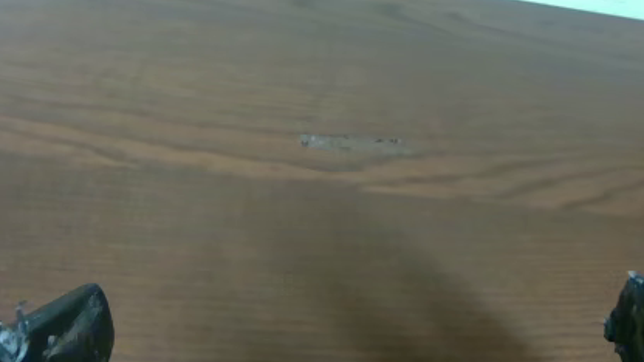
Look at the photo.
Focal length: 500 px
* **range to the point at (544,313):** 28.4 cm.
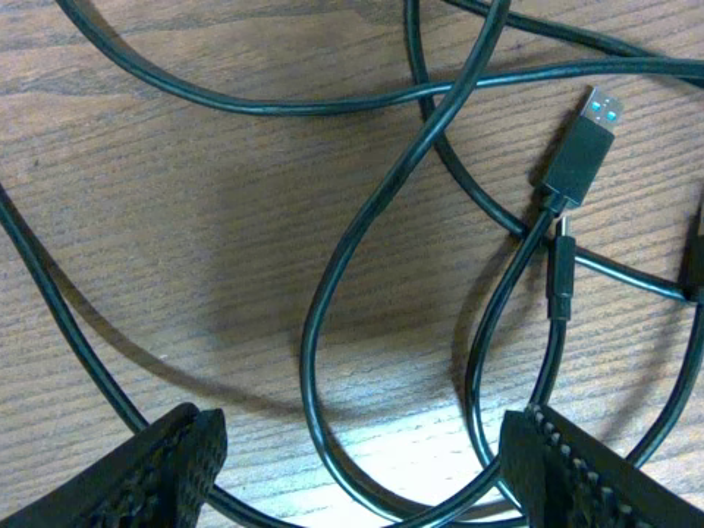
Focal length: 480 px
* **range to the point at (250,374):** 15.4 cm.
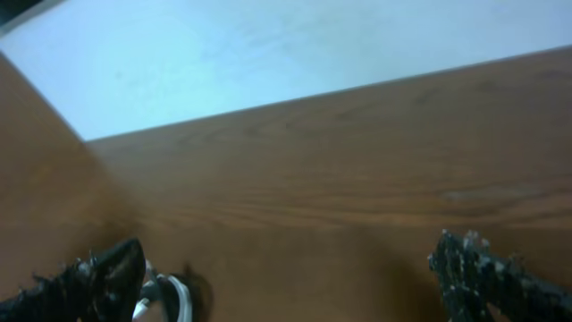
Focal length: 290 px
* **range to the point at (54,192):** 76.3 cm.
